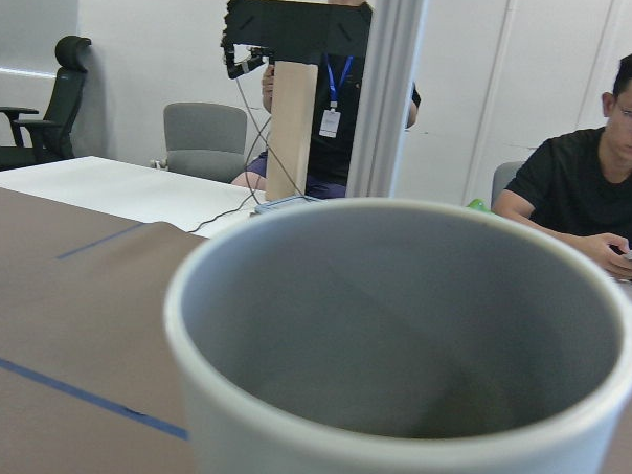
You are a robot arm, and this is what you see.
Input: Tell me the distance from the viewpoint to the spot at pixel [622, 15].
Output: 2.07 meters
Input: What distance separates the spot at pixel [554, 22] from the camera?
Output: 2.15 meters
Input: is the spot at pixel [626, 370] further away than 0.04 meters from cam
Output: Yes
Input: How far into the scene is the spot at pixel [626, 371], counting from the camera?
Output: 0.08 meters
Input: What depth does the camera see the spot at pixel [292, 407] at?
Output: 0.13 meters
